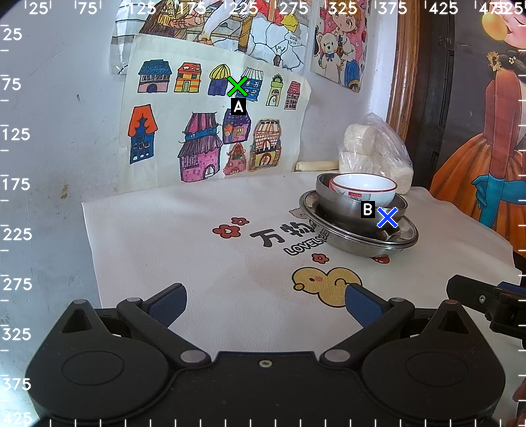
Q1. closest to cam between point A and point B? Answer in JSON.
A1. {"value": "point B"}

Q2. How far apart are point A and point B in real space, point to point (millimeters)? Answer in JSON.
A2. {"value_mm": 302}

